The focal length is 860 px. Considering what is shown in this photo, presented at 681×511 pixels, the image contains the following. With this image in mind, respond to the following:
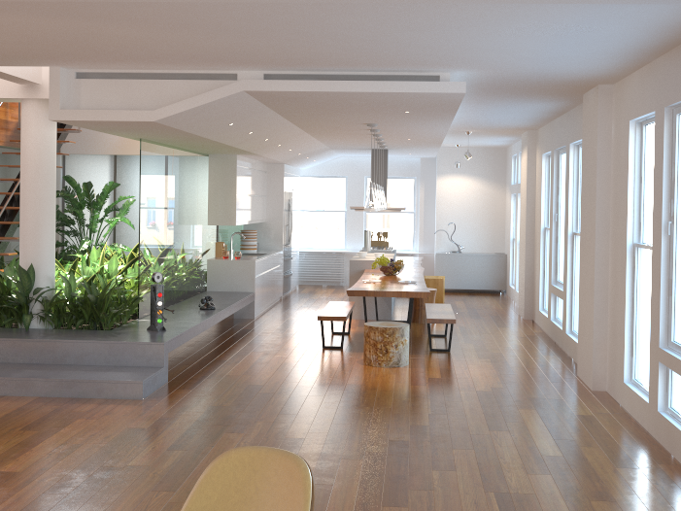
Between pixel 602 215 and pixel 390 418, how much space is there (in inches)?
105

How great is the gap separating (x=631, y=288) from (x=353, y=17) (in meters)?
3.45

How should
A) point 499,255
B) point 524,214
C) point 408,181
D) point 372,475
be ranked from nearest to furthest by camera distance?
point 372,475, point 524,214, point 499,255, point 408,181

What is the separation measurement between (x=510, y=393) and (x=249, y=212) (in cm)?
638

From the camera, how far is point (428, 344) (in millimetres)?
10036

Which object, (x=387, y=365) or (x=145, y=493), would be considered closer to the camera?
(x=145, y=493)

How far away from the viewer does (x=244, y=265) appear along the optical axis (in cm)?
1197

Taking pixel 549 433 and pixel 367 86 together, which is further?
pixel 367 86

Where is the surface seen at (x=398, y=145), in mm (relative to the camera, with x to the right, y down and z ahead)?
(895, -1692, 13134)

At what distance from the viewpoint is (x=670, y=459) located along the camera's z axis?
18.4 feet

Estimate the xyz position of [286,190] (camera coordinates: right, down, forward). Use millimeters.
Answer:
(-921, -1099, 14625)

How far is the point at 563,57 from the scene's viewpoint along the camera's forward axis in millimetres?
6139

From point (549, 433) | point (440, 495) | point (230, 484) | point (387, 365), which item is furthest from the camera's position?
point (387, 365)

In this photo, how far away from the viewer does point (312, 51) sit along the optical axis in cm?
609

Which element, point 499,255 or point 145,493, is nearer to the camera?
point 145,493

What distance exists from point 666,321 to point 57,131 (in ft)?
26.6

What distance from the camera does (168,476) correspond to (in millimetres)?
5167

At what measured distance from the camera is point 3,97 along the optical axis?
8.30 metres

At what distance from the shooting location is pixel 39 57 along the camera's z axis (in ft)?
21.8

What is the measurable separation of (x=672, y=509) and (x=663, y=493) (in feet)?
0.83

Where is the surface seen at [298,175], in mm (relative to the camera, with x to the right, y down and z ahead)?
(-783, -1509, 16177)

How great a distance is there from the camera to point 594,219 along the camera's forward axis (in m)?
7.61

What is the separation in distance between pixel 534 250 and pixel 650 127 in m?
5.60
